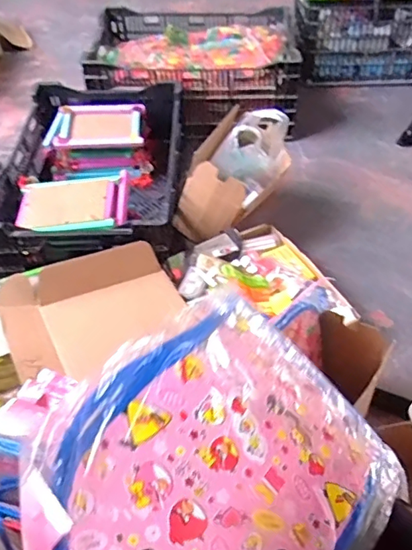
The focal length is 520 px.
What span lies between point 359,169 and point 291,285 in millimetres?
635

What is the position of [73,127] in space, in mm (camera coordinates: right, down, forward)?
(-343, -380, 1402)

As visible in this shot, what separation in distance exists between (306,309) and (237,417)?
47.3cm

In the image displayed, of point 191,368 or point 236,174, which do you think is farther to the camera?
point 236,174

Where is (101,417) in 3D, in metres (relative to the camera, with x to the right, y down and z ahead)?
(-0.063, 0.086, 0.309)

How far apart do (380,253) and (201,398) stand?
102.0 cm

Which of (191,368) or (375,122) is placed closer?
(191,368)

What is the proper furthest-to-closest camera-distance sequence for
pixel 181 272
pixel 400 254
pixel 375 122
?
pixel 375 122 > pixel 400 254 > pixel 181 272

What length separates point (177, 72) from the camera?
4.996ft

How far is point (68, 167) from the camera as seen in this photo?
143.5 centimetres

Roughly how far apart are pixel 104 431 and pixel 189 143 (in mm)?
1416

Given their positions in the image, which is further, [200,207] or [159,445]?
[200,207]

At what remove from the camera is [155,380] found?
341mm

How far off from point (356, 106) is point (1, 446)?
5.220 feet

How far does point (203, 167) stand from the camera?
112.8cm

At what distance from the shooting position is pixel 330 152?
5.113 feet

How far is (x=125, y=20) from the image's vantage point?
1785 mm

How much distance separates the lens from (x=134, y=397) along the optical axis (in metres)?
0.330

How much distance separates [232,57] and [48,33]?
1001 mm

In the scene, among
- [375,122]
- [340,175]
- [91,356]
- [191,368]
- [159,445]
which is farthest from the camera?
[375,122]

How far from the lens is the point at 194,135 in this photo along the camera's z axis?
1620 mm

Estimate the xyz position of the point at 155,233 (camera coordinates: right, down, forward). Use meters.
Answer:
(-0.102, -0.083, 1.079)

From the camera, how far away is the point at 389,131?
163.5 centimetres
